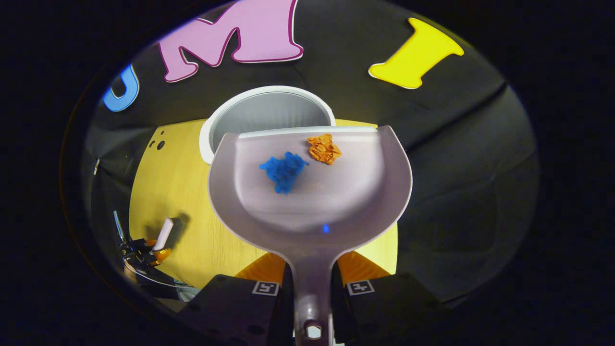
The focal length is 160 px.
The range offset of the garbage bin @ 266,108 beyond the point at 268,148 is 132 mm.
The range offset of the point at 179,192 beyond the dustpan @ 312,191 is 229 mm.
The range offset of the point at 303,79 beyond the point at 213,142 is 93 mm.
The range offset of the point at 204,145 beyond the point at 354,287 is 137 mm.
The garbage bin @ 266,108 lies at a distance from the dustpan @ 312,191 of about 269 mm.
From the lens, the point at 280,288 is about 67 mm away.
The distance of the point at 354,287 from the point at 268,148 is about 183 mm.
